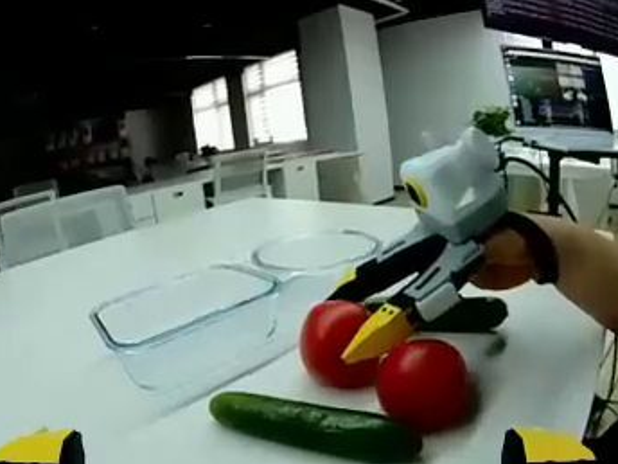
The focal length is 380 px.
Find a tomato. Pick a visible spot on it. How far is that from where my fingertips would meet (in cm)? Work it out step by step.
Where the fingertips would meet: at (282, 394), depth ≈ 12.4 cm
Tomato: at (333, 322), depth ≈ 29.9 cm
Ahead = object depth − fingertip depth = 29.9 − 12.4 = 17.5 cm
Right of the fingertips ≈ 3.7 cm
Down from the fingertips ≈ 1.0 cm
Total distance = √(ahead² + right² + down²) = √(17.5² + 3.7² + 1.0²) = 17.9 cm
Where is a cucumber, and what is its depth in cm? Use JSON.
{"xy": [360, 436], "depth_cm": 21.7}
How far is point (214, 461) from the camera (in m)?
0.238
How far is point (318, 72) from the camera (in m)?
4.226
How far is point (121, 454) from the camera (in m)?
0.244
